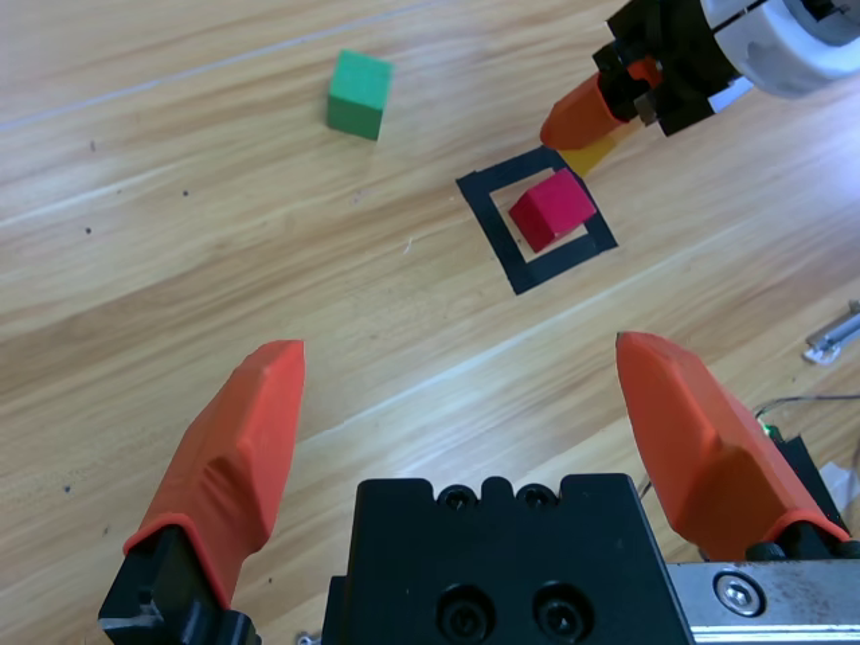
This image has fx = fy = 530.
Q: For an observer opposite the camera and looking at it, does the red cube at [554, 207] appear to the left of the green cube at [363, 77]?
A: Yes
Q: Suppose the robot spins its wrist half a turn around the camera's viewing axis. Would the square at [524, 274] then appear left or right of the green cube at [363, 77]?
A: Left
